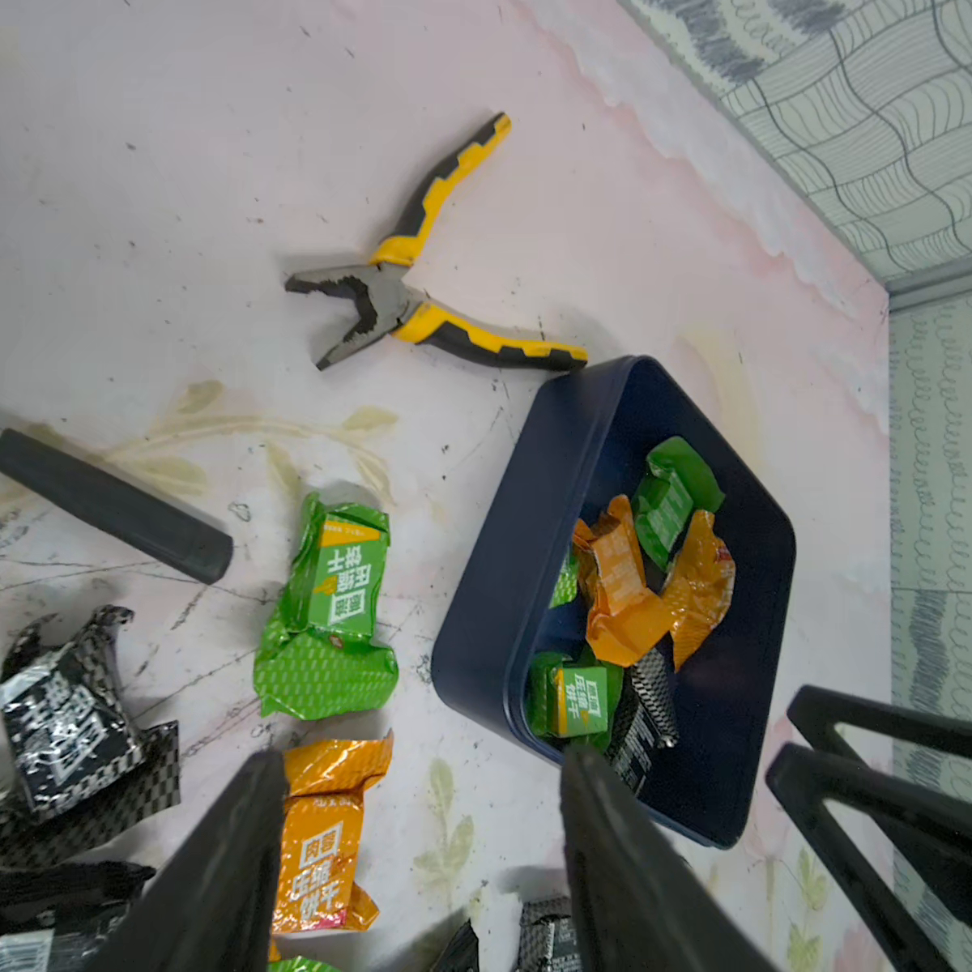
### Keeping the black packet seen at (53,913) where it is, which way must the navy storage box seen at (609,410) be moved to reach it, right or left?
Left

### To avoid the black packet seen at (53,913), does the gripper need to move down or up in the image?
Up

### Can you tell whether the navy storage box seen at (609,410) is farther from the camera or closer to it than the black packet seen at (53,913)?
Farther

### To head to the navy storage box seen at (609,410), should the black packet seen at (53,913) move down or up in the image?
Up

